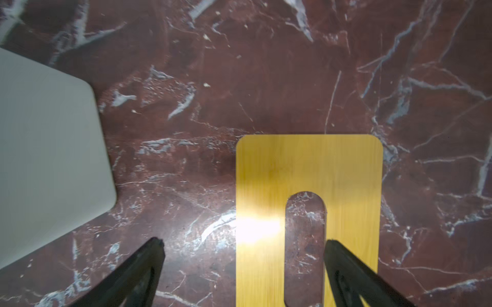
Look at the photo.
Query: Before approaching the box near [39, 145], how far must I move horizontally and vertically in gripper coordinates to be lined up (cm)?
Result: 14.2 left and 3.7 up
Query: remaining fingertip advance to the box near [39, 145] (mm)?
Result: 45
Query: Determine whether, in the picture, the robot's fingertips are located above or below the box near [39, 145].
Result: below
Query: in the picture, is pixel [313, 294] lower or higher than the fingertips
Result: lower
